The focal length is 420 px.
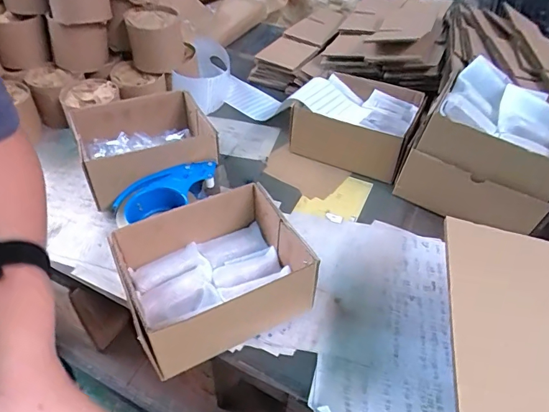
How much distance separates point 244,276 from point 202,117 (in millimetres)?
257

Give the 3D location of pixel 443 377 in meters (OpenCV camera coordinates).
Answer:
(0.182, 0.185, 0.449)

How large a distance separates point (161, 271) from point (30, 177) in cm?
20.8

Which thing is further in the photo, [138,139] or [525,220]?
[138,139]

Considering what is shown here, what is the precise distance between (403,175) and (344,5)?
2.802 feet

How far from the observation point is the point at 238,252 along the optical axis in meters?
0.515

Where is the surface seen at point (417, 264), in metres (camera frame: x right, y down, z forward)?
(0.190, 0.077, 0.554)

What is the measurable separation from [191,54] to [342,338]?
58.9 centimetres

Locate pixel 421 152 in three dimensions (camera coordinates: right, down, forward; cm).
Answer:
(20.4, -7.4, 58.1)

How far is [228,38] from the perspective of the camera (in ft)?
3.415

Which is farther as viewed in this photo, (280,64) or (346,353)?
(280,64)

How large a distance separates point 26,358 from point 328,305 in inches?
13.19

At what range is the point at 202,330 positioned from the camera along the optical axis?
395 mm

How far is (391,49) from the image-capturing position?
693 mm

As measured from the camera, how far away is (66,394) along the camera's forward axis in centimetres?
24.8

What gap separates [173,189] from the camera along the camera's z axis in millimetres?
556

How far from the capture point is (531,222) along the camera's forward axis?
1.827ft

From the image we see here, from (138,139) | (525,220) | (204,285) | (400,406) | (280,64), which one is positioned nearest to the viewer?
(400,406)

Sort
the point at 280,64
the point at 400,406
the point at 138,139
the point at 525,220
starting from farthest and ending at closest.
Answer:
the point at 280,64, the point at 138,139, the point at 525,220, the point at 400,406

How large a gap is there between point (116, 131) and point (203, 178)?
0.592 feet

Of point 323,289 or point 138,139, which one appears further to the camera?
point 138,139

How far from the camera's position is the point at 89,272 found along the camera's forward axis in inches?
20.48

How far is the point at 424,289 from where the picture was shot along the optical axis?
0.525 m
